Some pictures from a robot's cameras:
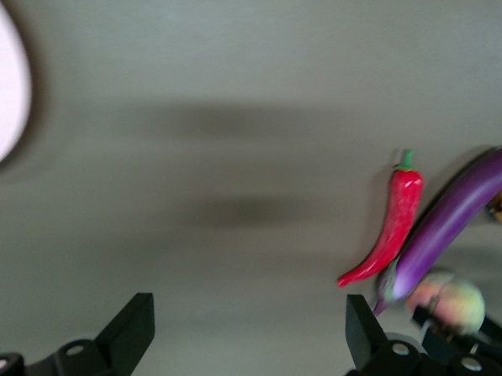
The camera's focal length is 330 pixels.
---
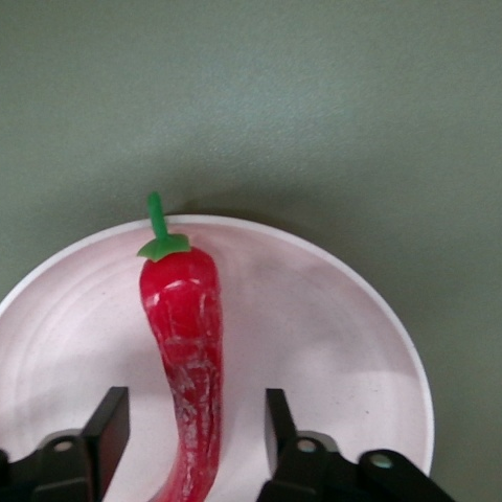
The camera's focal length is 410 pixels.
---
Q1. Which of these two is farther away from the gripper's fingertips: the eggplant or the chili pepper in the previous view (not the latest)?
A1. The eggplant

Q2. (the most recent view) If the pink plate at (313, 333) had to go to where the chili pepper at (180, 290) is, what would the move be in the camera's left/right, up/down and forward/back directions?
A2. 0.054 metres left / 0.022 metres up / 0.034 metres back

